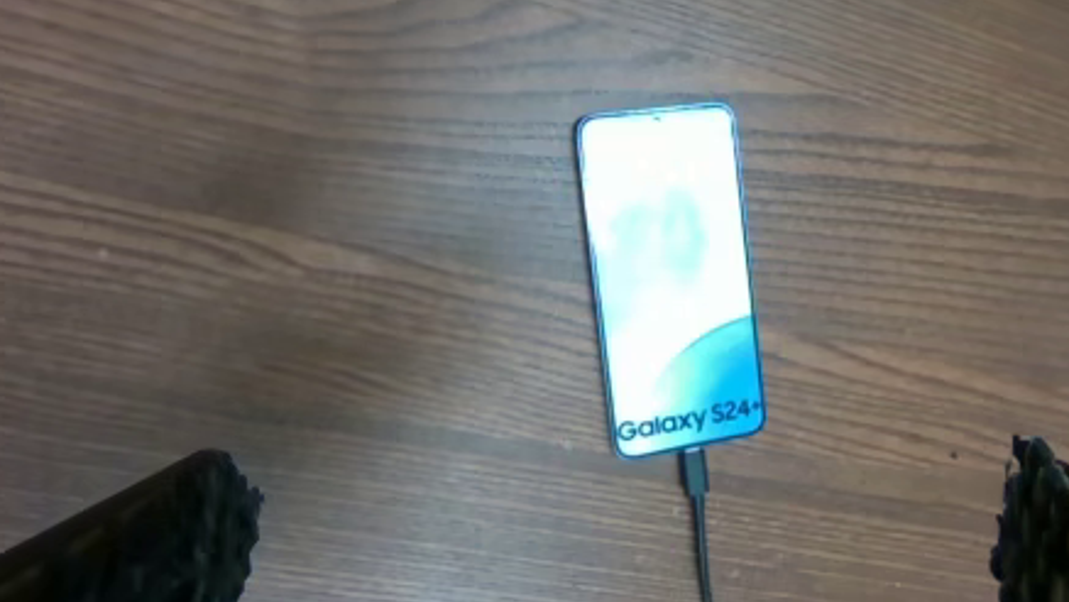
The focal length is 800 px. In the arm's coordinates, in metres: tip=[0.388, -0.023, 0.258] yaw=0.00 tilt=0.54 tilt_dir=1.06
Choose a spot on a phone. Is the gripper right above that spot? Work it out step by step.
Phone: pixel (656, 152)
Going straight down, the gripper lands at: (459, 291)
Offset right in the picture ≈ 0.086 m
Offset up in the picture ≈ 0.063 m
Picture right, in the arm's axes = (cos(yaw), sin(yaw)) = (cos(0.00), sin(0.00)) = (1.000, 0.000)
Picture up, in the arm's axes = (-sin(yaw), cos(yaw)) = (0.000, 1.000)
Move = offset right × picture right + offset up × picture up = 0.086 × (1.000, 0.000) + 0.063 × (0.000, 1.000) = (0.086, 0.063) m
Goal = tip + move = (0.388, -0.023) + (0.086, 0.063) = (0.474, 0.040) m
Distance to move = √(0.086² + 0.063²) = 0.107 m
Lined up (within 0.02 m)? 0.107 ≥ 0.02, so no
